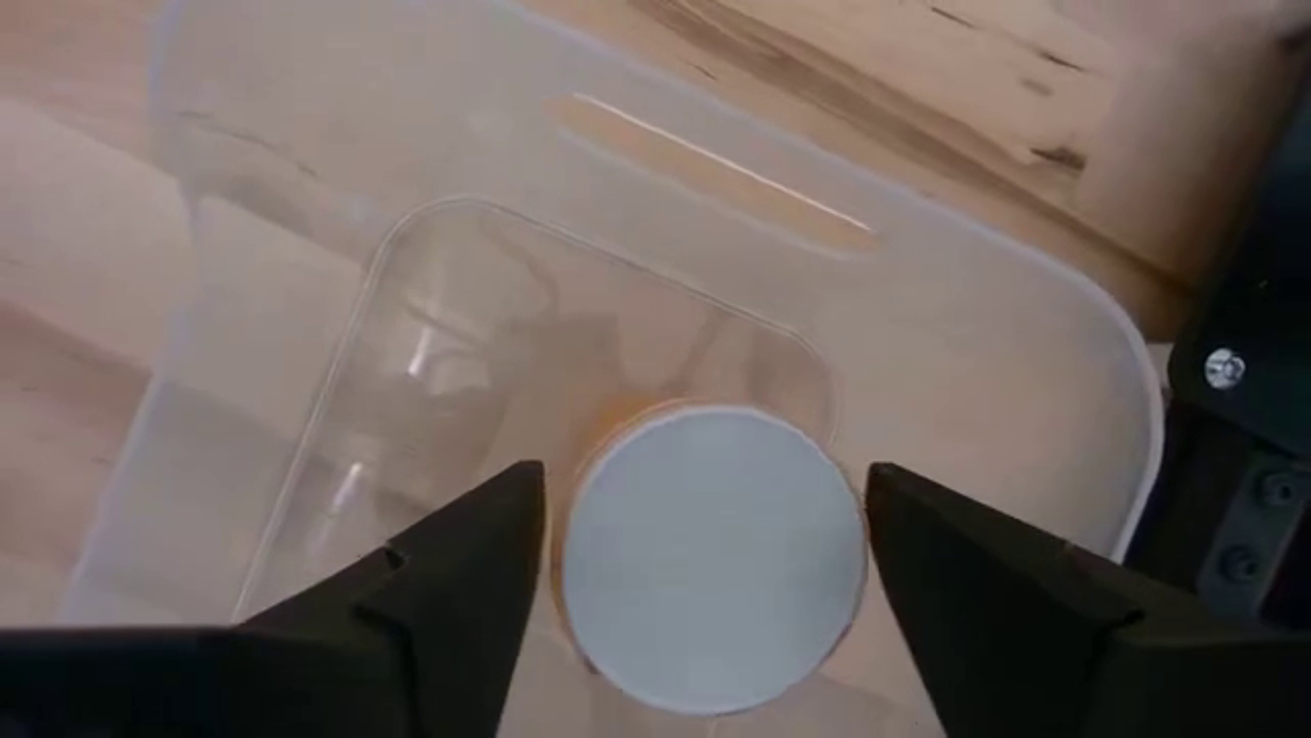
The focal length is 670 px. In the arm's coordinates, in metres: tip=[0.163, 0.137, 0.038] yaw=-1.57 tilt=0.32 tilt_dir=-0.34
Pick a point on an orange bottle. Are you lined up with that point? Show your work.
Orange bottle: at (713, 558)
Where the gripper would land: (711, 486)
Offset right in the picture ≈ -0.003 m
Offset up in the picture ≈ -0.006 m
Picture right, in the arm's axes = (cos(yaw), sin(yaw)) = (cos(-1.57), sin(-1.57)) = (0.001, -1.000)
Picture up, in the arm's axes = (-sin(yaw), cos(yaw)) = (1.000, 0.001)
Move = offset right × picture right + offset up × picture up = -0.003 × (0.001, -1.000) + (-0.006) × (1.000, 0.001) = (-0.006, 0.003) m
Goal = tip + move = (0.163, 0.137) + (-0.006, 0.003) = (0.157, 0.140) m
Length of the move = √((-0.006)² + 0.003²) = 0.007 m
Lined up (within 0.02 m)? 0.007 < 0.02, so yes
